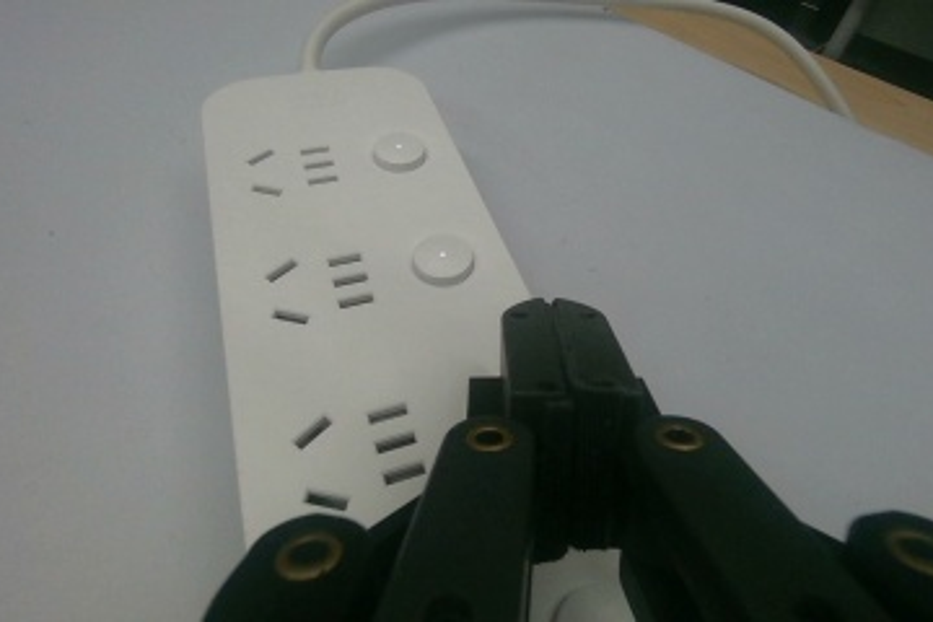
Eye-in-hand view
Ignore everything else; how wide is the round white button at pixel (x=444, y=260)?
Answer:
0.6 inches
